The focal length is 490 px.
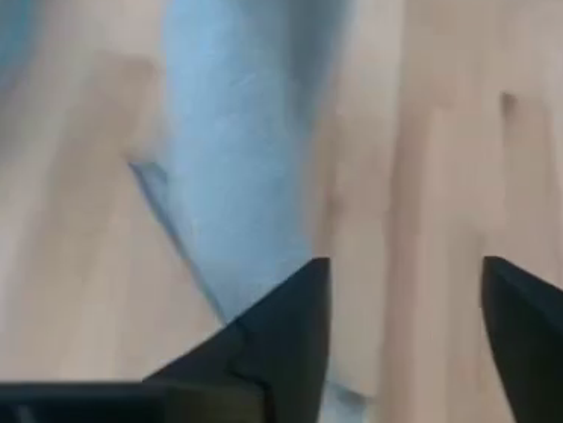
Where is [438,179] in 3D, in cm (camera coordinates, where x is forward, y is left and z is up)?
(36.6, -12.2, 2.5)

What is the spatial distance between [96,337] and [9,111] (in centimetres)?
17.0

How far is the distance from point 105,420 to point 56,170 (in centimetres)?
34.6

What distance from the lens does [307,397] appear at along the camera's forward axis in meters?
0.082

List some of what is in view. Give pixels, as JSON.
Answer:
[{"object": "grey towel", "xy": [247, 117]}]

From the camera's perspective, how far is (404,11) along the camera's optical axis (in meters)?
0.424

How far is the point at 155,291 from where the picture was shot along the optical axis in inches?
12.91

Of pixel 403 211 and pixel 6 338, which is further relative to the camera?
pixel 403 211

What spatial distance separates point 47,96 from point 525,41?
0.401 meters

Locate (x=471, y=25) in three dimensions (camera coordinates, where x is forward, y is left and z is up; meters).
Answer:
(0.424, -0.174, 0.172)

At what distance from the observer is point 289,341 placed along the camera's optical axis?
7.1 centimetres

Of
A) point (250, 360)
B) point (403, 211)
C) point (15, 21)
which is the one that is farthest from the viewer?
point (15, 21)

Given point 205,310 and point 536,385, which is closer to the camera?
point 536,385

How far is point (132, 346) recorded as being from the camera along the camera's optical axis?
316mm

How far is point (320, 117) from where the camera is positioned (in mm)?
379

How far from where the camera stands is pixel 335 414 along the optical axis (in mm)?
305

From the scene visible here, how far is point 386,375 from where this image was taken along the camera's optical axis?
0.315m

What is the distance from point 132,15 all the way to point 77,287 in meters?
0.214
